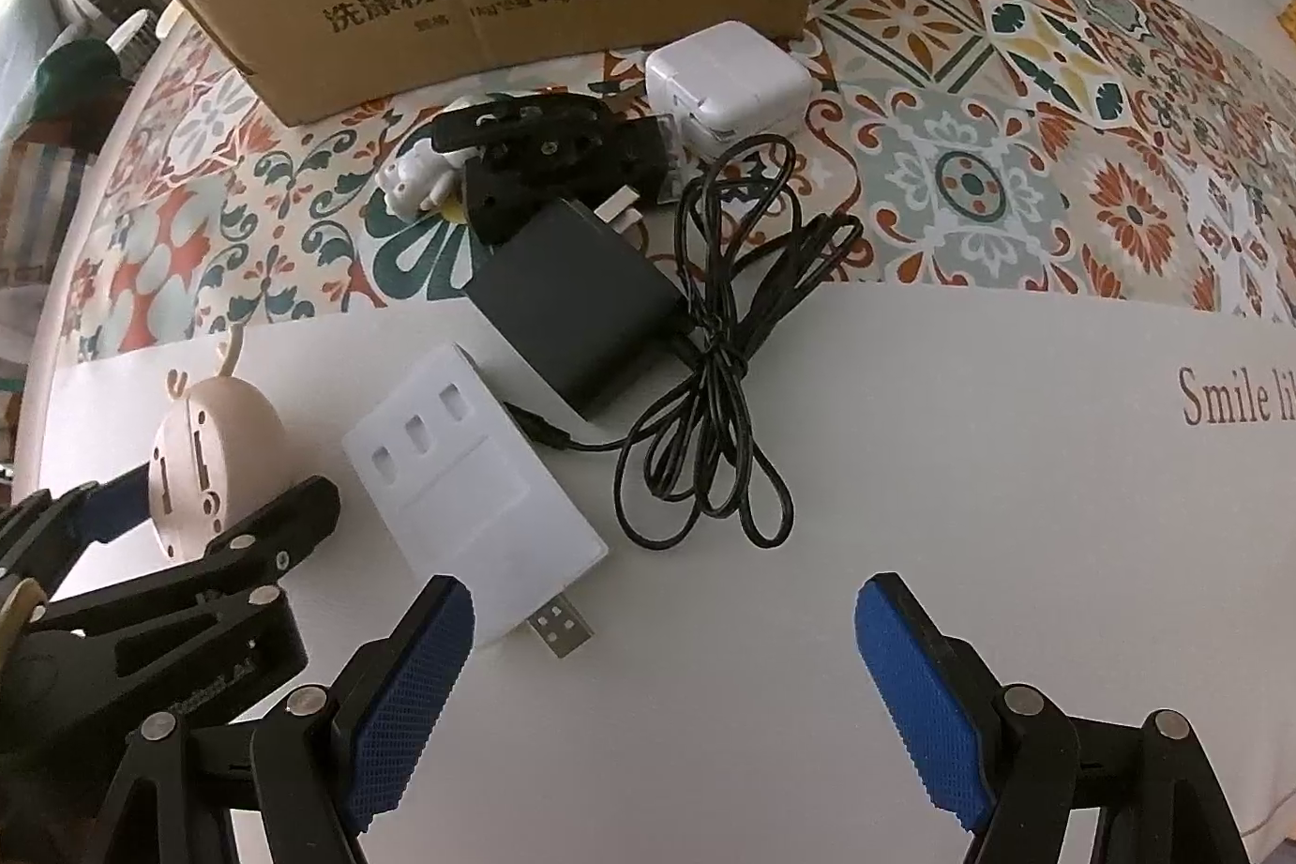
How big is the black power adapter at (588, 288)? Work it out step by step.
True size ≈ 4.0 cm
Edges: (519, 353), (632, 248)
Size in the image = √((632 − 519)² + (353 − 248)²) = 154 px
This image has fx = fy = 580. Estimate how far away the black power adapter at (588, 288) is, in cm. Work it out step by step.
Distance = focal length × true size ÷ size in the image = 580 × 4.0 ÷ 154 = 15.1 cm
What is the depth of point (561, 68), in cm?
19.6
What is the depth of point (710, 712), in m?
0.149
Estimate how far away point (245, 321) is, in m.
0.180
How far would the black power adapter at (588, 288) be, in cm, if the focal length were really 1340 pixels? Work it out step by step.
Distance = focal length × true size ÷ size in the image = 1340 × 4.0 ÷ 154 = 34.8 cm
